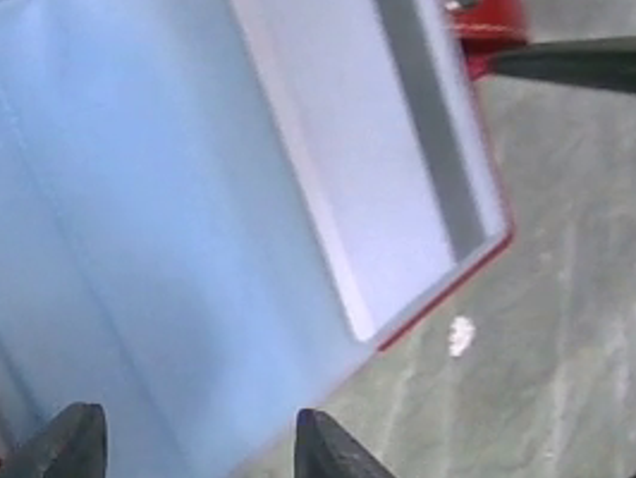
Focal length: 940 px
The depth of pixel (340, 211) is 19.3 centimetres.
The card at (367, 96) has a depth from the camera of 19.9 centimetres.
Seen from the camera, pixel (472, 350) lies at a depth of 24.5 centimetres.
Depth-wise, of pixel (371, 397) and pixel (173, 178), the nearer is pixel (173, 178).
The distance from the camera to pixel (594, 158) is 28.7 centimetres.
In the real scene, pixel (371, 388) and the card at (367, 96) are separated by 6.6 centimetres, point to point.
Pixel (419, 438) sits 23.0 centimetres from the camera.
